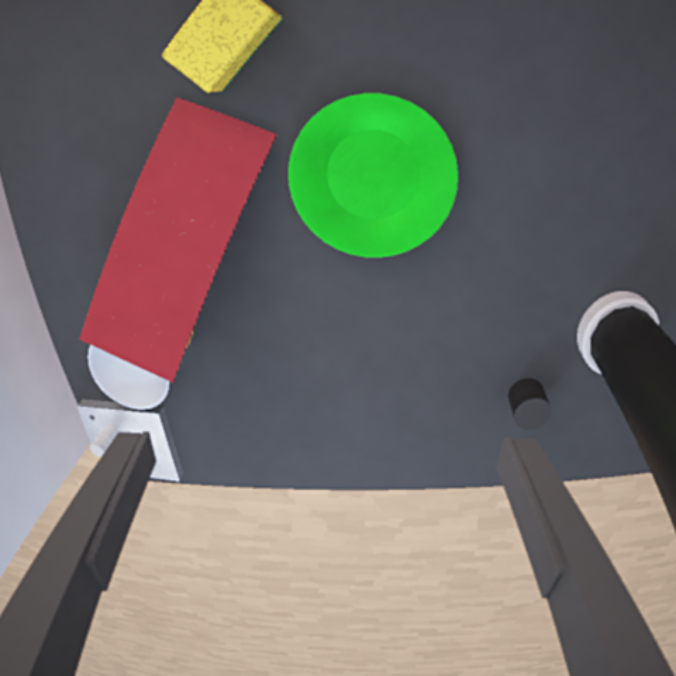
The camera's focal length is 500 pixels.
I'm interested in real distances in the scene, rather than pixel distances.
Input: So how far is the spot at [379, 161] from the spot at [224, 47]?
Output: about 164mm
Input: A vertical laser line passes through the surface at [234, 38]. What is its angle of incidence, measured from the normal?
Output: about 0 deg
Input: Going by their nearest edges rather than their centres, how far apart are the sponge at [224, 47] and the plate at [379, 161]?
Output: about 79mm
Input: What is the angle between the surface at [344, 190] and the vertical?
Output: about 90 deg
